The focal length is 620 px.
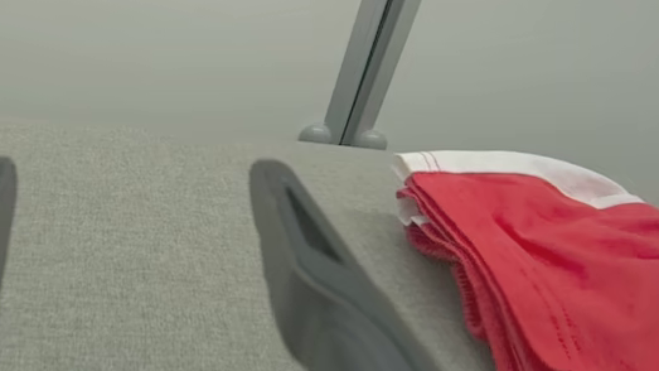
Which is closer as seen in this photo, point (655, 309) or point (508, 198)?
point (655, 309)

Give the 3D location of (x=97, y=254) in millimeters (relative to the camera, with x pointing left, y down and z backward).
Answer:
(110, 35, -284)

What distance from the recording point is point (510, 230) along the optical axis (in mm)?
321

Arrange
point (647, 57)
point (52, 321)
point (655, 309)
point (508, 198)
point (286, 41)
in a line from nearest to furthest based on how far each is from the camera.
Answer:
1. point (52, 321)
2. point (655, 309)
3. point (508, 198)
4. point (286, 41)
5. point (647, 57)

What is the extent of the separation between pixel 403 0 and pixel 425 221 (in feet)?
1.490

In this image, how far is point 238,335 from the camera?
0.269 meters

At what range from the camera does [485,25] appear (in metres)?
0.764

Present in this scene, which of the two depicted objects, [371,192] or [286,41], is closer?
[371,192]

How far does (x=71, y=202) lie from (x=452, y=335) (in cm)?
19.8

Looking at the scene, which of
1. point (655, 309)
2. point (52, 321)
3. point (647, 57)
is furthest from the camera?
point (647, 57)

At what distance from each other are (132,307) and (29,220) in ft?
0.260

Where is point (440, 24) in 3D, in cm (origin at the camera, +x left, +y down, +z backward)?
(-12.2, -18.3, -75.0)

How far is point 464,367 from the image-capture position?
0.292 metres

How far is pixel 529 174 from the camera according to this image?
0.364 metres

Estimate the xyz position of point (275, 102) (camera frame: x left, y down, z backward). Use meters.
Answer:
(0.064, -0.098, -0.747)

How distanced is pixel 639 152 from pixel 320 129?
0.423 m

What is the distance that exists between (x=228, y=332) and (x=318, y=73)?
1.680 ft

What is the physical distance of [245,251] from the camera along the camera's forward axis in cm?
31.7

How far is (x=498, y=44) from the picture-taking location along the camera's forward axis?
78.2 cm

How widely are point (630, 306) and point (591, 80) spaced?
1.990ft

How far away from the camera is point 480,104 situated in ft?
2.699

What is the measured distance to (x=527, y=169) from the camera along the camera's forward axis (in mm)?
366
